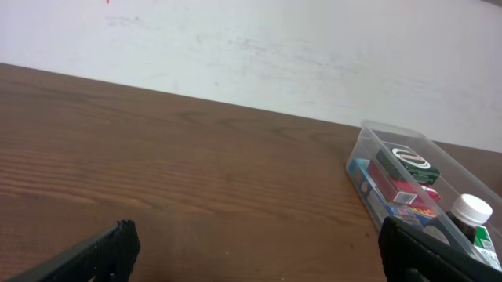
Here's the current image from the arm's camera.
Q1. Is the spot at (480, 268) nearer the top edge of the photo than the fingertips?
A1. no

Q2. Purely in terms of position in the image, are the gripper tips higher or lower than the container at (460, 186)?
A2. lower

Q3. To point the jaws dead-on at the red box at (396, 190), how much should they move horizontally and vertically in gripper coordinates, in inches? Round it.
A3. 8 inches to the right and 6 inches down

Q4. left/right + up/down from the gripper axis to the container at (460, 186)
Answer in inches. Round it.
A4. 12 inches to the right and 6 inches down

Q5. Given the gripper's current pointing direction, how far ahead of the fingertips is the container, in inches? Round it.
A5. 9 inches

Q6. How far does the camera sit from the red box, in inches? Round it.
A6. 14 inches

